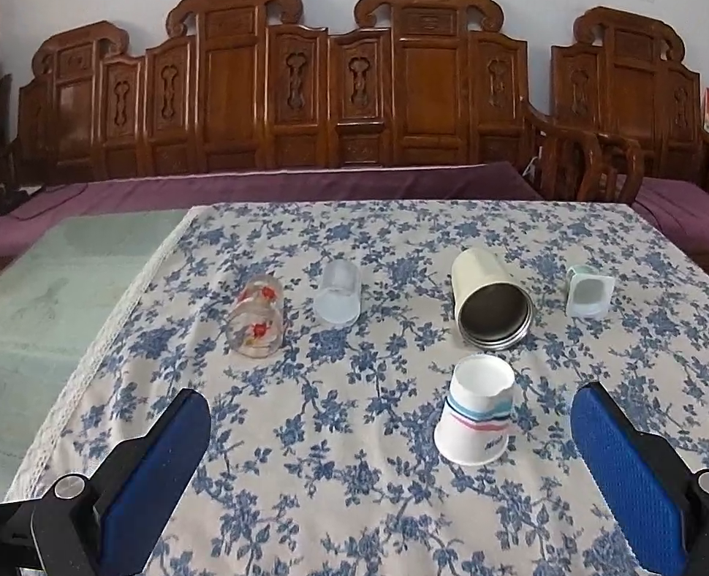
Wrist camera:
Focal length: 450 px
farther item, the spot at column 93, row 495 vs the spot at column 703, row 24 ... The spot at column 703, row 24
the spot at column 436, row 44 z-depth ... 139 cm
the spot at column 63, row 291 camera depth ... 67 cm
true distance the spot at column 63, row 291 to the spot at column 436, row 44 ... 137 cm
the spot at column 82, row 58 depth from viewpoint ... 142 cm
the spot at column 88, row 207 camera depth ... 131 cm
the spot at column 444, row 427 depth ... 39 cm
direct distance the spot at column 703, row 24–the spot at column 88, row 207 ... 252 cm
